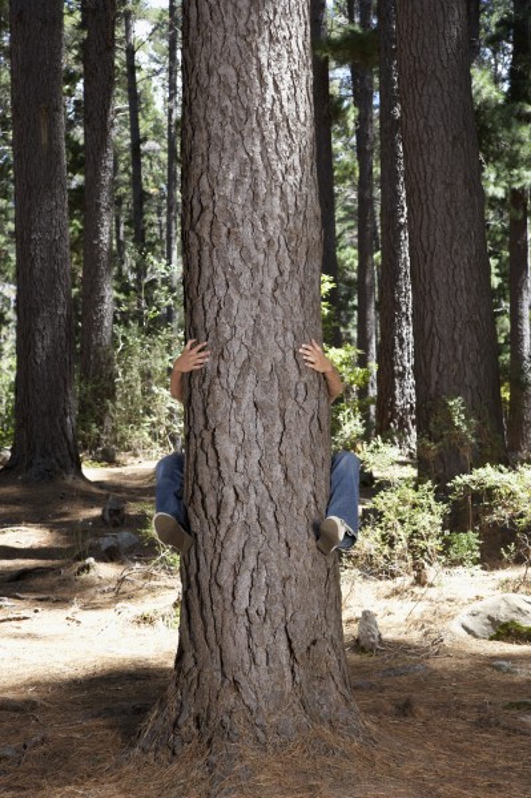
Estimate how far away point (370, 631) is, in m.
6.156
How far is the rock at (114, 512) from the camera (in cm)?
1019.5
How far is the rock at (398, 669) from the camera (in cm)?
564.8
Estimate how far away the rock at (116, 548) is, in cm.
899.2
